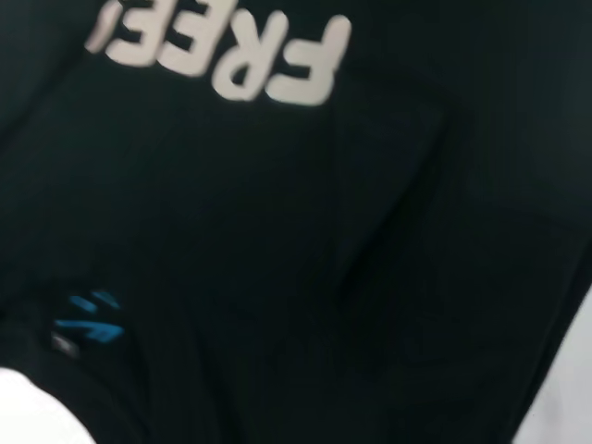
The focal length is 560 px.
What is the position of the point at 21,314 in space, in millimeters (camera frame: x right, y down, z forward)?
(-159, 52, 321)

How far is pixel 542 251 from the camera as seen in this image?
0.704 feet

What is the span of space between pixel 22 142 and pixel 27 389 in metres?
0.151

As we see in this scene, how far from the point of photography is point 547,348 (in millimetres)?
207

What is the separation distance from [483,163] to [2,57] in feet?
1.074

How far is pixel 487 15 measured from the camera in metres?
0.247

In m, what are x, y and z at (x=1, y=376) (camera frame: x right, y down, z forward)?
(-0.169, 0.086, 0.317)

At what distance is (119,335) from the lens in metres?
0.289

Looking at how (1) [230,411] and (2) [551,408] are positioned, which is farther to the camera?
(1) [230,411]

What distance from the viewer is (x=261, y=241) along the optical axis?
0.873 ft

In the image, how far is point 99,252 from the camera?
307 millimetres

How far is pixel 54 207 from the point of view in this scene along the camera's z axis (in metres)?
0.328

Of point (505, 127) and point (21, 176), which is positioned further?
point (21, 176)

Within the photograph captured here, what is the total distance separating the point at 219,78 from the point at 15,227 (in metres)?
0.154

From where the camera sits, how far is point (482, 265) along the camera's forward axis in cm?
22.2

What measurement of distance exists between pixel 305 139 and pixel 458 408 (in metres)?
0.137

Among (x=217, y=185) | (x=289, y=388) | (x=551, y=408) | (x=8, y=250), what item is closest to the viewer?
(x=551, y=408)

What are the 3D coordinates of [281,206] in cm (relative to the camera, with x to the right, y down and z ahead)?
(-1.0, -0.8, 26.6)

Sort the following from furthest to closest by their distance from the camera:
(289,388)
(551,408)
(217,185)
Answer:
(217,185), (289,388), (551,408)

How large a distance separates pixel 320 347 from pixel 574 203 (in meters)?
0.116

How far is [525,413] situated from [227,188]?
0.166 meters

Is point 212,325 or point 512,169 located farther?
point 212,325

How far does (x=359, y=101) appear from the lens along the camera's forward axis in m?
0.263
